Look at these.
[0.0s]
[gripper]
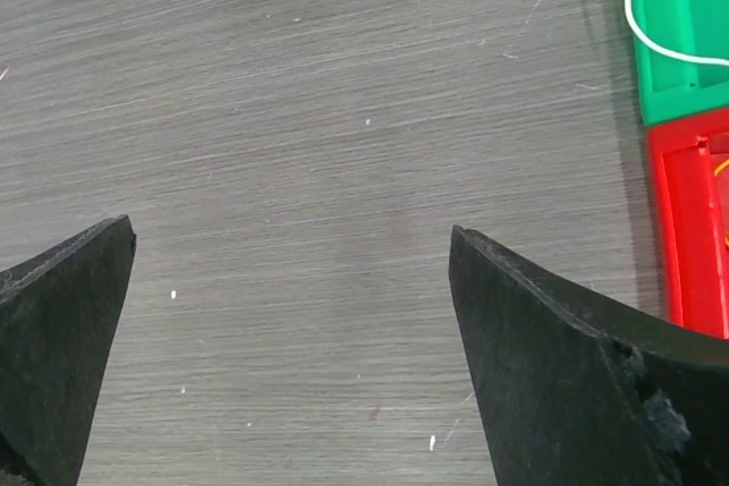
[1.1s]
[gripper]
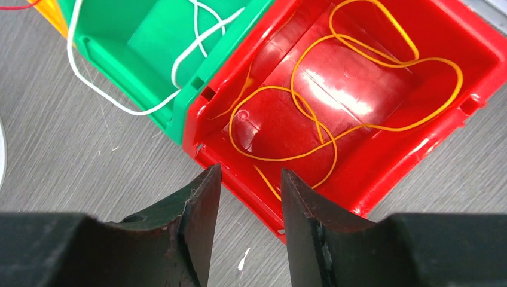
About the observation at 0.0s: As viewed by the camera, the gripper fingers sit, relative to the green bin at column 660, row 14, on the left.
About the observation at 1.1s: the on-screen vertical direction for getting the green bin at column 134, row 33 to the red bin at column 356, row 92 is down
